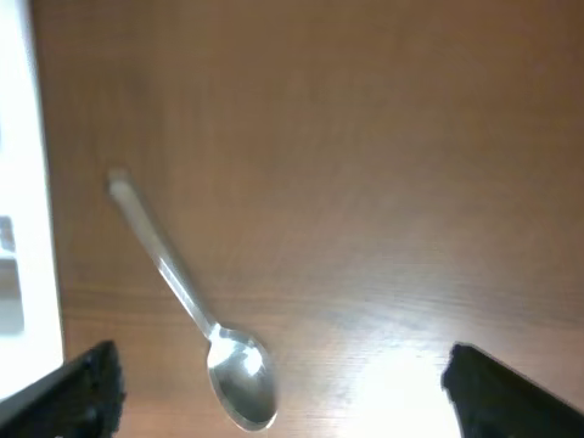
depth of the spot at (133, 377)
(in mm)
Measured from the camera, the spot at (133, 377) is 282 mm away.

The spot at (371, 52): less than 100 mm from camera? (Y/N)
N

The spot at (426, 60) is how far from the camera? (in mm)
Relative to the camera, the spot at (426, 60) sits at a depth of 249 mm.

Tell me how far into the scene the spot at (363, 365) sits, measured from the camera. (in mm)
Along the camera's viewing axis, the spot at (363, 365) is 290 mm out.

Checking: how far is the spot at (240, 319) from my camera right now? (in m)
In this image, the depth of the spot at (240, 319) is roughly 0.277 m.

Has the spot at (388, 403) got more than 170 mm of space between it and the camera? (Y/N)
Y

